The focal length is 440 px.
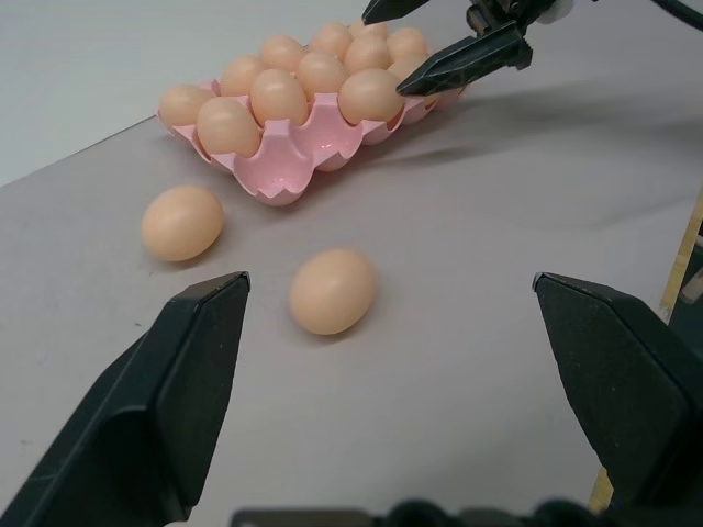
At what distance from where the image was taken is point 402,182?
0.30m

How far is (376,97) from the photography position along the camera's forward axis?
0.948 ft

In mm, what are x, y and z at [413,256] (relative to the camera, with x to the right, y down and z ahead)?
(35, -5, 250)

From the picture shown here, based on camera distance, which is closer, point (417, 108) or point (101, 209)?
point (101, 209)

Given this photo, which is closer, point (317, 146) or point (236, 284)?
point (236, 284)

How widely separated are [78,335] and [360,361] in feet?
0.46

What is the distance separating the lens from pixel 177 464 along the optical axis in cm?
6.4

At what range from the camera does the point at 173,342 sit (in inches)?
2.65

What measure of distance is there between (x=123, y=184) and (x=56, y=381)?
146mm

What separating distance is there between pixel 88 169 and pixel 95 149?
2.5cm

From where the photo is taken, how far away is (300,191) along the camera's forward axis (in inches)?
10.38

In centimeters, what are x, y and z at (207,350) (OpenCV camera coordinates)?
(-2.5, 1.5, 7.5)

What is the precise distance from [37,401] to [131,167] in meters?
0.18

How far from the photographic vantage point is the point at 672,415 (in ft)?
0.20

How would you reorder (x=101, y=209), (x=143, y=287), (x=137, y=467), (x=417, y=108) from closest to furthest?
(x=137, y=467)
(x=143, y=287)
(x=101, y=209)
(x=417, y=108)

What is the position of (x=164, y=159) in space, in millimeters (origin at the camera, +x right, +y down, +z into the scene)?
(-137, -77, 313)

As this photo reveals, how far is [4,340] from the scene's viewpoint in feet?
0.69

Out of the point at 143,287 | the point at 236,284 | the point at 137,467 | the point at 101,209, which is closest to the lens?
the point at 137,467

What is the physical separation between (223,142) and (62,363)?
0.15 meters

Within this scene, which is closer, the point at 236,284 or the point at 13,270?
the point at 236,284

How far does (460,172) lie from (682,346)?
250 mm

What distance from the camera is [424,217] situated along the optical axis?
27.2 centimetres

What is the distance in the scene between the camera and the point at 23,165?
302 millimetres
